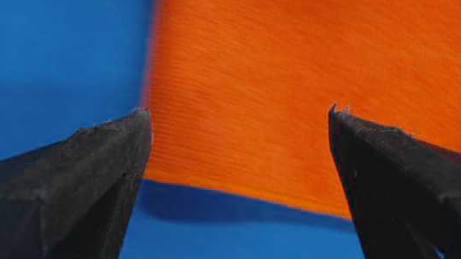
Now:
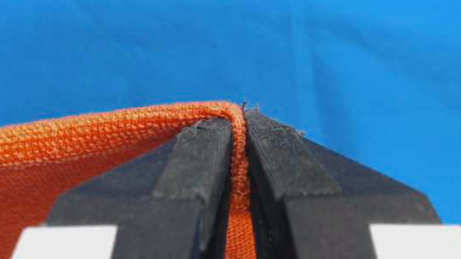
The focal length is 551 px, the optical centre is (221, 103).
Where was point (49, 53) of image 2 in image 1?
out of view
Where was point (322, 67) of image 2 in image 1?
out of view
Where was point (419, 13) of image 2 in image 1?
out of view
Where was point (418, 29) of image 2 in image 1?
out of view
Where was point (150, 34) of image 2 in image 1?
out of view
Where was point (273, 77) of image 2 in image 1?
out of view
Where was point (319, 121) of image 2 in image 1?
out of view
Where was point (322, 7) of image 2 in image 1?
out of view
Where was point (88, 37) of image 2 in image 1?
out of view
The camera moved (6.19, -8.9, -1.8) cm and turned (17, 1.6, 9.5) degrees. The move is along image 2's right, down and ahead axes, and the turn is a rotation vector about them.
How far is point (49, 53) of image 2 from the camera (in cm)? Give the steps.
In image 1: out of view, so can't triangulate
Estimated depth ≈ 33.5 cm
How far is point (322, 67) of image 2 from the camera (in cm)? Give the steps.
In image 1: out of view, so can't triangulate
Estimated depth ≈ 33.1 cm
